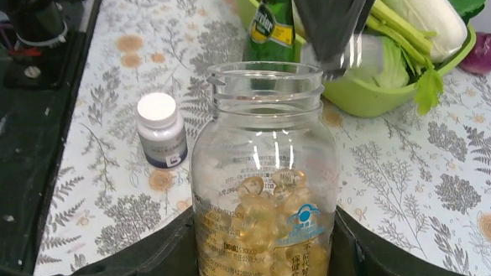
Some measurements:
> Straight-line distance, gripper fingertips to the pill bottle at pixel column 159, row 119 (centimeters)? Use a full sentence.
The Euclidean distance from the gripper fingertips to the pill bottle at pixel column 159, row 119 is 21.8 cm.
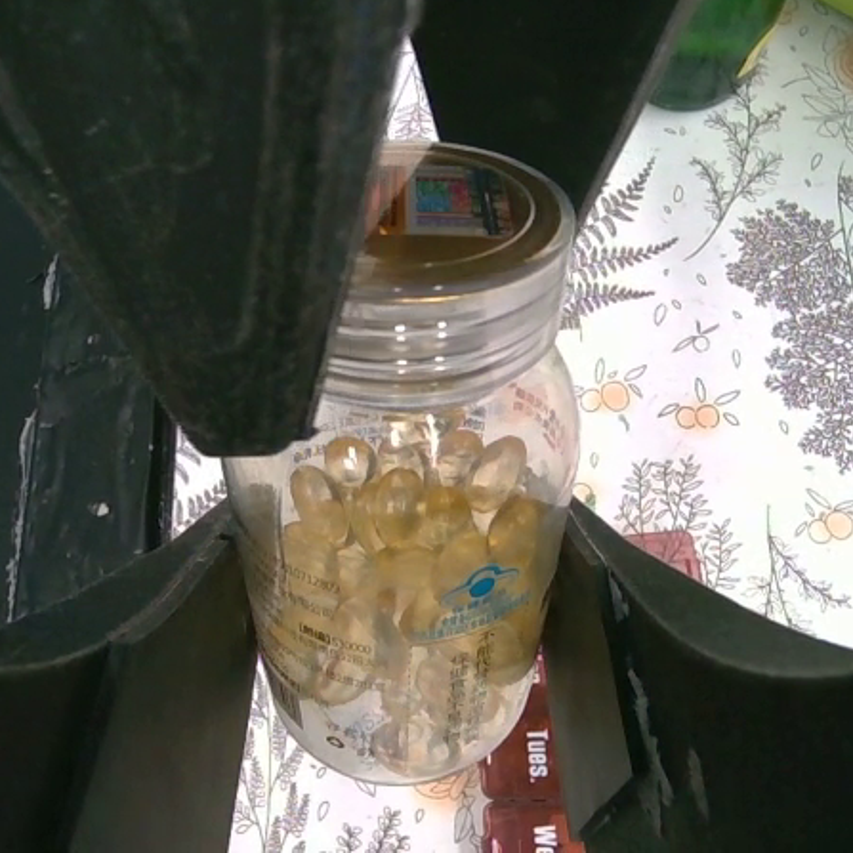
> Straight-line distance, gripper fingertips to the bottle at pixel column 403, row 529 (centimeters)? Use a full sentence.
The Euclidean distance from the gripper fingertips to the bottle at pixel column 403, row 529 is 5.7 cm.
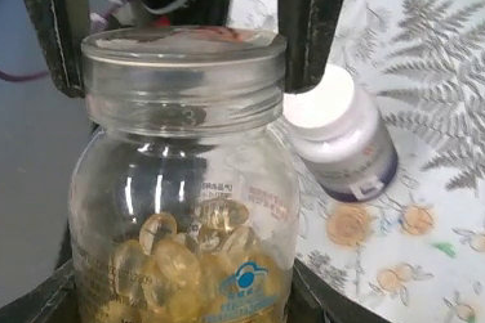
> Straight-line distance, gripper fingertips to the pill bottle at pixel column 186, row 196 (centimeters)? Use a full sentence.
The Euclidean distance from the gripper fingertips to the pill bottle at pixel column 186, row 196 is 6.1 cm.
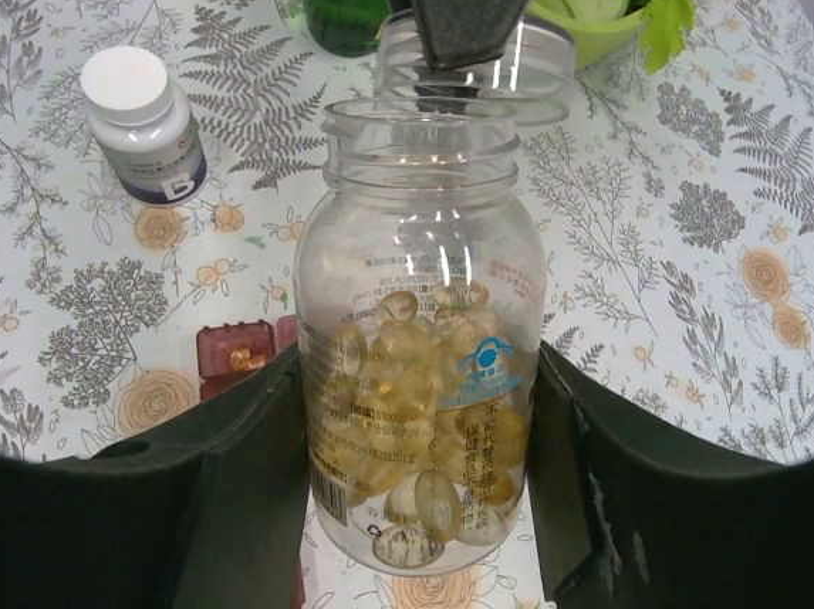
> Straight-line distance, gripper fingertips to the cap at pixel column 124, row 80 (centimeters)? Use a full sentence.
The Euclidean distance from the gripper fingertips to the cap at pixel column 124, row 80 is 21.5 cm.
